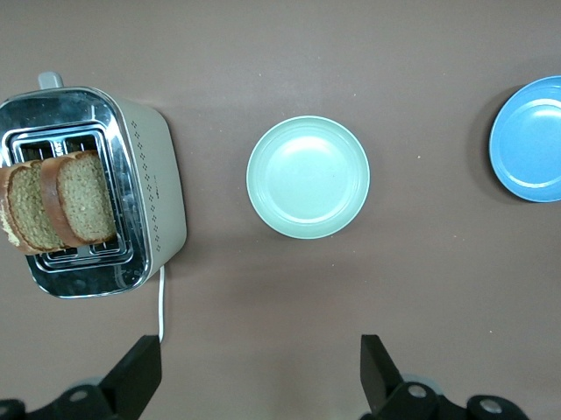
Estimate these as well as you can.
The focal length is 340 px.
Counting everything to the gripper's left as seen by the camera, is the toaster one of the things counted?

Yes

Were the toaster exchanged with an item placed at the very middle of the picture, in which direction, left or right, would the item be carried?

Left

